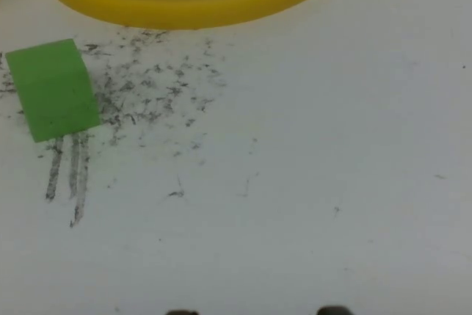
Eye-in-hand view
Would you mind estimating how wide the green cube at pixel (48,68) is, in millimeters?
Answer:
Approximately 35 mm.
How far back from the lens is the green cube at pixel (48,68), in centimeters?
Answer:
Approximately 32.7 cm.
